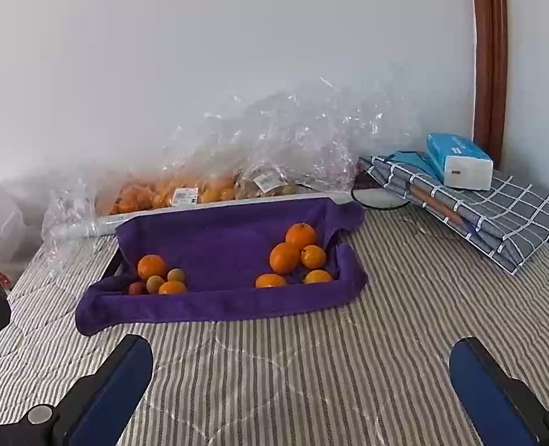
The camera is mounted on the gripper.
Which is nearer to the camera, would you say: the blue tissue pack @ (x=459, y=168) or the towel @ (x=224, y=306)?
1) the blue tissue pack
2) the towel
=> 2
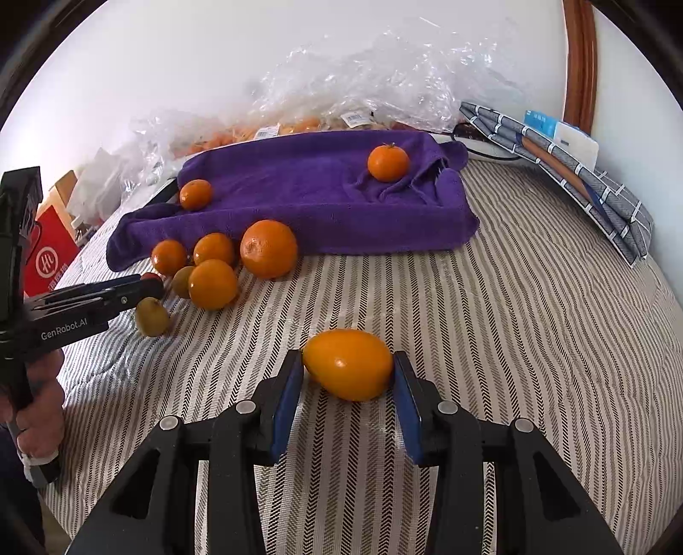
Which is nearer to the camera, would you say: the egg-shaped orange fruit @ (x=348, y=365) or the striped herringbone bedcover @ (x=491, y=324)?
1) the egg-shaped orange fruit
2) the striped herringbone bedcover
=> 1
